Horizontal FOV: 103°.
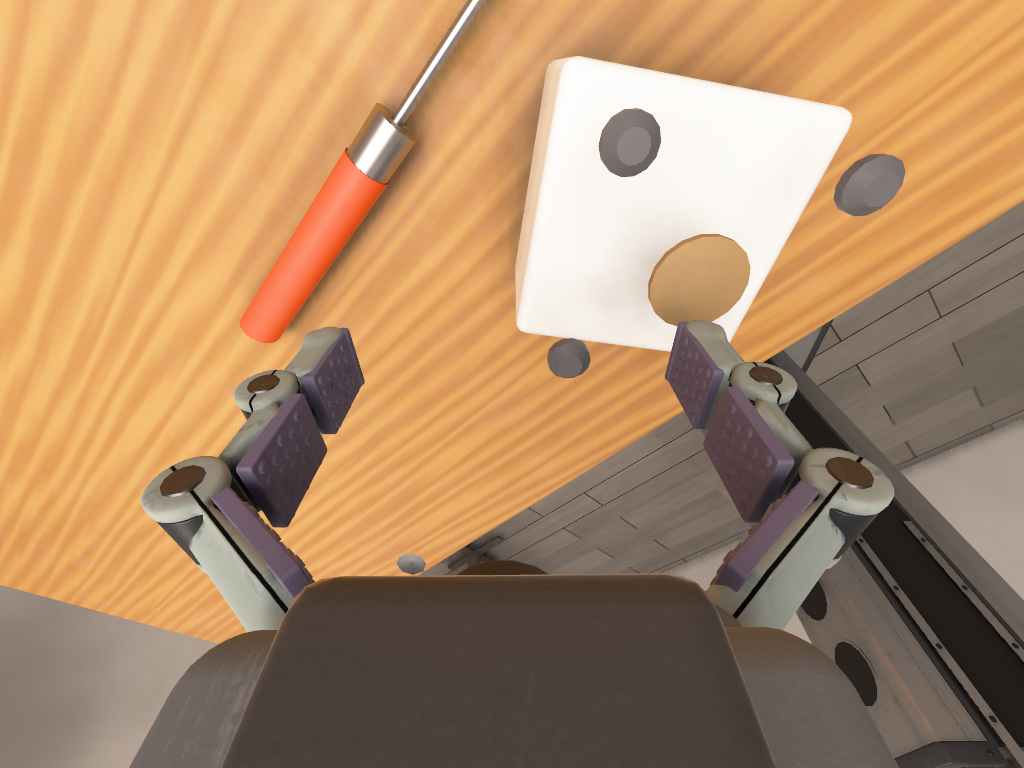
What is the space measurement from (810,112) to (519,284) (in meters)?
0.141

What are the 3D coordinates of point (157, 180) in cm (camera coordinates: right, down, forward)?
(-22.2, -12.8, 25.6)

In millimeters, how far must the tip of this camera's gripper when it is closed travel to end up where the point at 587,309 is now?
85

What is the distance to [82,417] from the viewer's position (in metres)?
0.379

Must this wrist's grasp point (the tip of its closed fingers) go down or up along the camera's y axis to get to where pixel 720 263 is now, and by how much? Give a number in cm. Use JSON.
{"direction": "up", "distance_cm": 3.1}

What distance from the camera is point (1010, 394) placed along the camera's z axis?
1.314m

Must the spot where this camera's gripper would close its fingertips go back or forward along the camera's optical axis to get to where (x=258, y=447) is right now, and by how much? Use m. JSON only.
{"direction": "back", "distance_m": 0.049}

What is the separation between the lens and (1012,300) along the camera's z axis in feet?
3.648

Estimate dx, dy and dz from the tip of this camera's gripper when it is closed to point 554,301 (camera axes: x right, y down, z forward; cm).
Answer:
(2.1, -3.1, 6.8)

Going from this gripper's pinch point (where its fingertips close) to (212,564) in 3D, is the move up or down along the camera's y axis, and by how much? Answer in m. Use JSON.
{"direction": "down", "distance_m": 0.045}

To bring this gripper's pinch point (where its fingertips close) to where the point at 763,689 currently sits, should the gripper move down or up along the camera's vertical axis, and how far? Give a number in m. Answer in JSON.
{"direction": "down", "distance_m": 0.042}

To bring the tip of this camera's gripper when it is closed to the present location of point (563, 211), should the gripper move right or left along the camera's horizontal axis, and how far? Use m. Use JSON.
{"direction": "right", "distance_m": 0.022}

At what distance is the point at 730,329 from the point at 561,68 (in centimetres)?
14.8

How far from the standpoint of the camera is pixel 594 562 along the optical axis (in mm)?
1950

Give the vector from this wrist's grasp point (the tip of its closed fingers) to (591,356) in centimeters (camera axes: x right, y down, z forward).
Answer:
(6.5, -1.1, 19.7)

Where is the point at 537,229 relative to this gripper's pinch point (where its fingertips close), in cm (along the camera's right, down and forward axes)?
(1.1, -6.0, 4.8)

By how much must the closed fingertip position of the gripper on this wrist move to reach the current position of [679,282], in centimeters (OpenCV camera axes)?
(6.1, -2.6, 0.9)

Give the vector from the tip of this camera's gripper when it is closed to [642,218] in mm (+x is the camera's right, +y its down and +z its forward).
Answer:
(58, -63, 43)

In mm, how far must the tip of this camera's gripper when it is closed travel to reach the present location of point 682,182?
109

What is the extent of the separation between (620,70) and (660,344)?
12.6 centimetres
